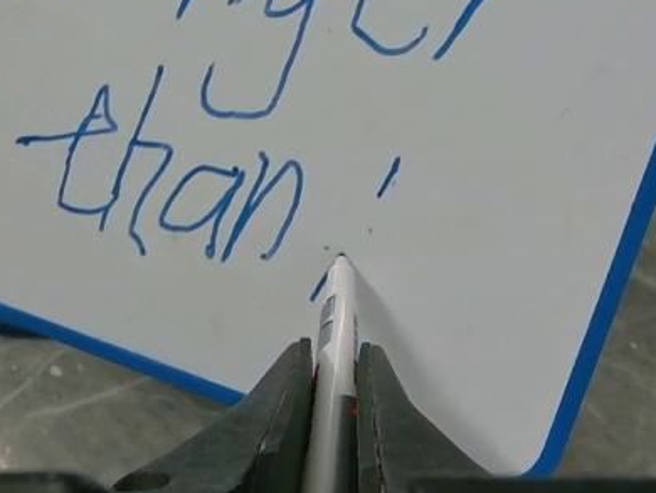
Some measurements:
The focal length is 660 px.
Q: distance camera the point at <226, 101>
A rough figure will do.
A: 22 cm
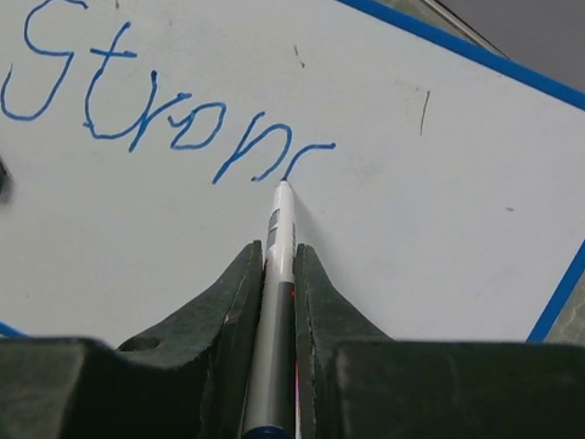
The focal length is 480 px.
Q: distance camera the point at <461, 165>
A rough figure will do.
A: 20 cm
